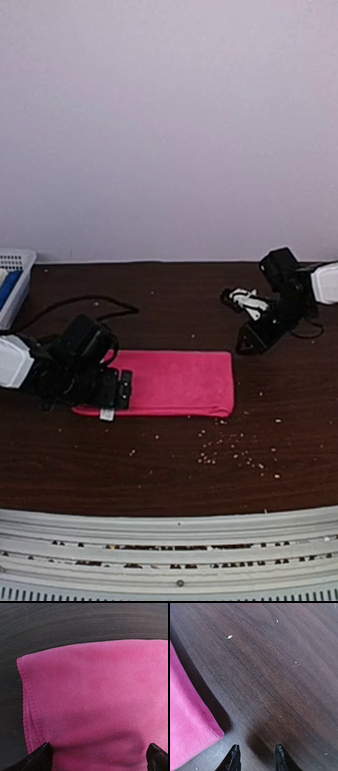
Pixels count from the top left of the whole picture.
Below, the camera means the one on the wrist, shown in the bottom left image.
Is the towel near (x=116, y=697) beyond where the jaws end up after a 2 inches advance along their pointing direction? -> no
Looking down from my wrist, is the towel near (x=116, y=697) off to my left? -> no
